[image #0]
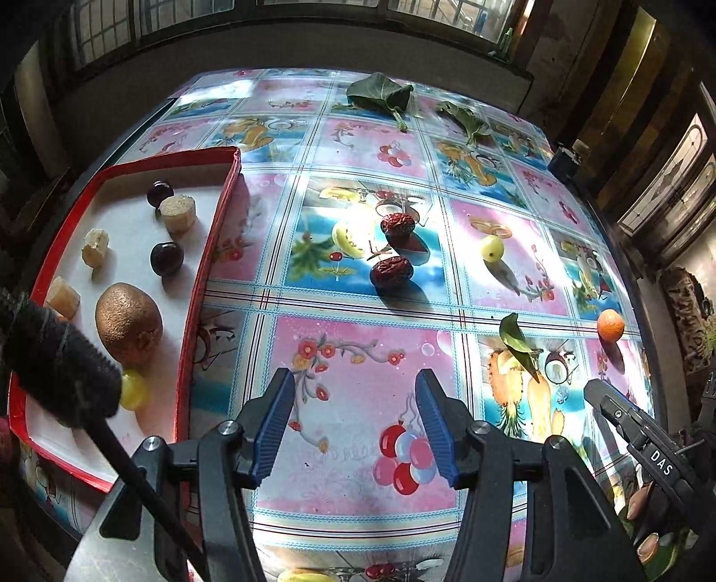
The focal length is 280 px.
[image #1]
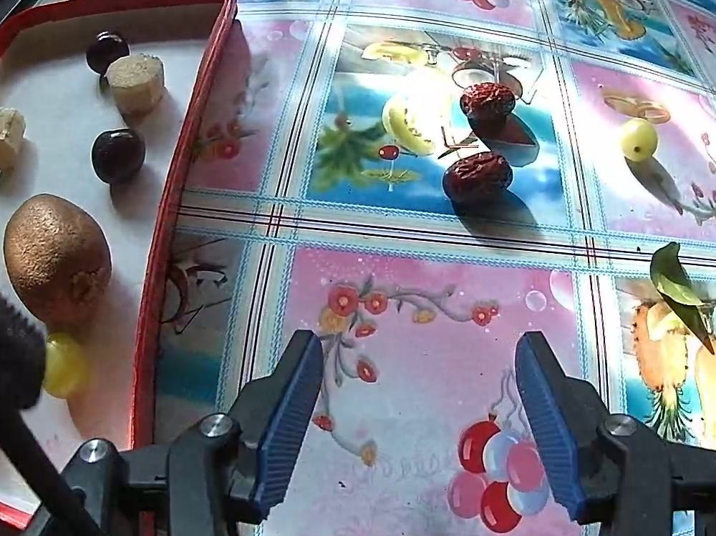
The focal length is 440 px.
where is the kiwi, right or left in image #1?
left
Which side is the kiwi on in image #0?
left
